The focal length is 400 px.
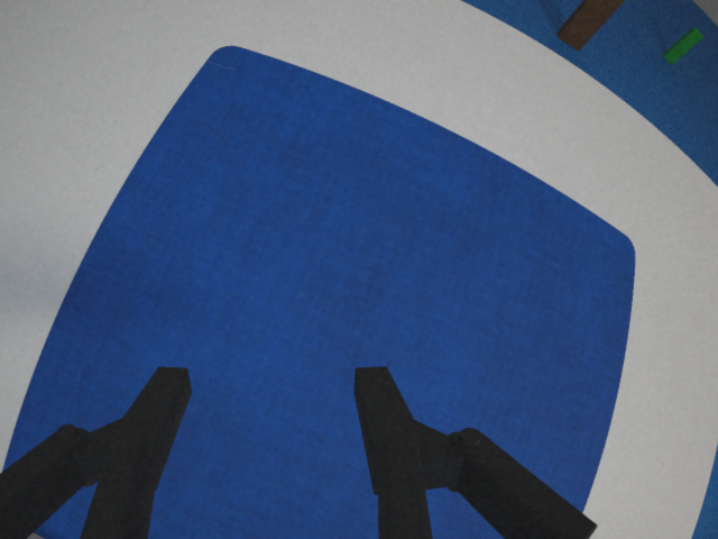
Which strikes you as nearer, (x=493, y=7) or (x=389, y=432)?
(x=389, y=432)

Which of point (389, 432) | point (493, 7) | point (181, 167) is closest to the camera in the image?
point (389, 432)

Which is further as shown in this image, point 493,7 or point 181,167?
point 493,7

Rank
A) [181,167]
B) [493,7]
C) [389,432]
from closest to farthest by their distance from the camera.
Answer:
[389,432] → [181,167] → [493,7]

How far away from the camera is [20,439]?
0.357 ft

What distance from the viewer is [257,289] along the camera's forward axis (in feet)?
0.484

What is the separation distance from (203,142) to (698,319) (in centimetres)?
31.8

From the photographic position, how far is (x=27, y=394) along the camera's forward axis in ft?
0.375

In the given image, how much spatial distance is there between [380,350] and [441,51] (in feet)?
0.548

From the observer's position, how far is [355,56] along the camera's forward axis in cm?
18.7

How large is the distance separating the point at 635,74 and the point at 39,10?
2167 mm

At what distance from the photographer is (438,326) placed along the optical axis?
0.161 meters

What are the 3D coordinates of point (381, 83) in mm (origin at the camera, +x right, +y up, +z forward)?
(13, 92, 186)

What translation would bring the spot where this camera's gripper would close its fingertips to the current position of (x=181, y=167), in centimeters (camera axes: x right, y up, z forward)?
(-5.0, 7.4, 4.7)

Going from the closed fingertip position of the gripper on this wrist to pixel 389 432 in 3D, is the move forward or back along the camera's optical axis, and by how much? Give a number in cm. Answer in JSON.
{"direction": "back", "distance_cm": 2.3}

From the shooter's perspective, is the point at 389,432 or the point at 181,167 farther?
the point at 181,167

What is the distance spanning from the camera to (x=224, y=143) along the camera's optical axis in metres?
0.159

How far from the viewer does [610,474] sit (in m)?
0.164

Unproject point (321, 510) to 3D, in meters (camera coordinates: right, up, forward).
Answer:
(-0.012, -0.091, 0.132)

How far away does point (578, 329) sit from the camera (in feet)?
0.582

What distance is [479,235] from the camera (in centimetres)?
17.6

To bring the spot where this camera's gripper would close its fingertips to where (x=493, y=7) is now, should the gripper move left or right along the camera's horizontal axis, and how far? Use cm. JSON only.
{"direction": "right", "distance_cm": 58.1}

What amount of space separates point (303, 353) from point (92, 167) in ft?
0.396

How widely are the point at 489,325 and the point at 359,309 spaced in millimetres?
58

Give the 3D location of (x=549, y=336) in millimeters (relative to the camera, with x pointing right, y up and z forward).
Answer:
(89, -31, 172)

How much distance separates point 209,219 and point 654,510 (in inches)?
11.50
